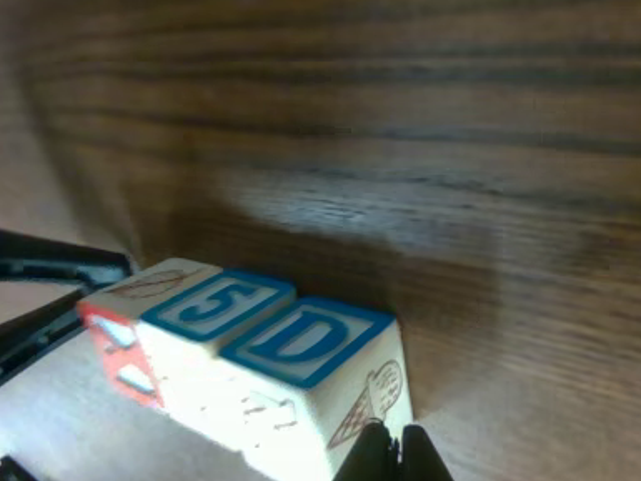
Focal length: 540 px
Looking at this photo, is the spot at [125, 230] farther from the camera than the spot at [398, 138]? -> yes
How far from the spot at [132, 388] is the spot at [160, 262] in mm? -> approx. 46 mm
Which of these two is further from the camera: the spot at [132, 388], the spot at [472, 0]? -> the spot at [132, 388]
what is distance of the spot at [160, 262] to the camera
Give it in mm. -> approx. 191 mm
